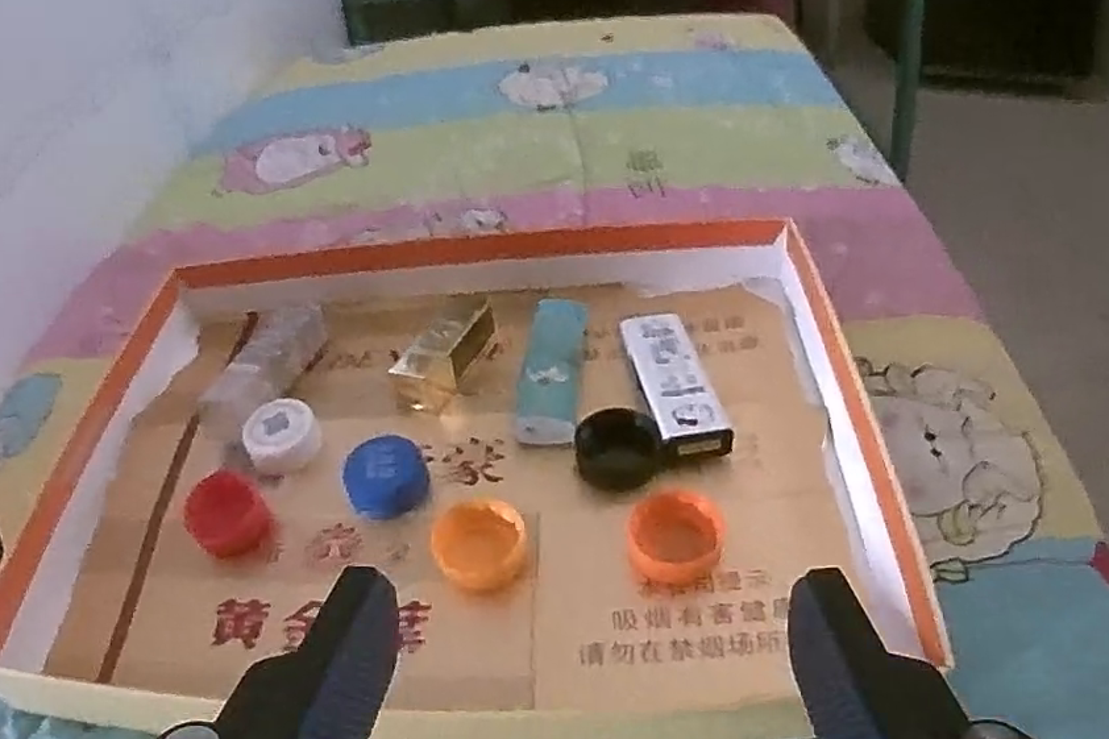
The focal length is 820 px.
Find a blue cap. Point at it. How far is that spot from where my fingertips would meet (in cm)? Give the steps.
Where the fingertips would meet: at (605, 594), depth ≈ 12.9 cm
Blue cap: at (385, 477), depth ≈ 26.8 cm
Ahead = object depth - fingertip depth = 26.8 - 12.9 = 13.9 cm
Right of the fingertips ≈ -7.3 cm
Down from the fingertips ≈ 0.0 cm
Total distance = √(ahead² + right² + down²) = √(13.9² + (-7.3)² + 0.0²) = 15.7 cm
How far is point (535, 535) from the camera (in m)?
0.265
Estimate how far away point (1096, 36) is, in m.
1.928
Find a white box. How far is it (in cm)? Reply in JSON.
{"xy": [677, 383], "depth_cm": 30.0}
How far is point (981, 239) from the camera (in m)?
1.363
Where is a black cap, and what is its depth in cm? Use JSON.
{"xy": [617, 448], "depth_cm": 28.1}
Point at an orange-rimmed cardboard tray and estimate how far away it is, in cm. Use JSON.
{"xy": [859, 419], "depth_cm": 26.7}
